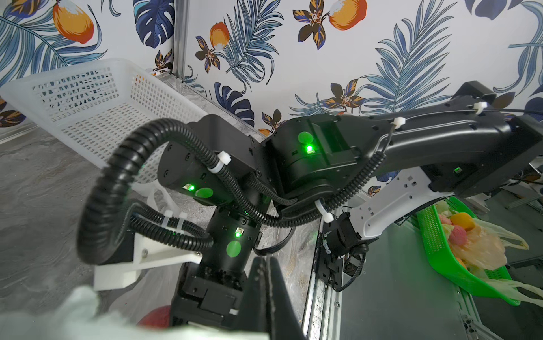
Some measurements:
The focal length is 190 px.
Comparing point (x=233, y=81) and point (x=122, y=118), the more distant object is point (x=233, y=81).
Between point (x=485, y=135) and the white slotted basket at (x=87, y=112), the one more in the foreground is point (x=485, y=135).
The camera is separated from point (x=218, y=218) by 8 in.
In camera coordinates, point (x=70, y=130) has a depth of 18 in.
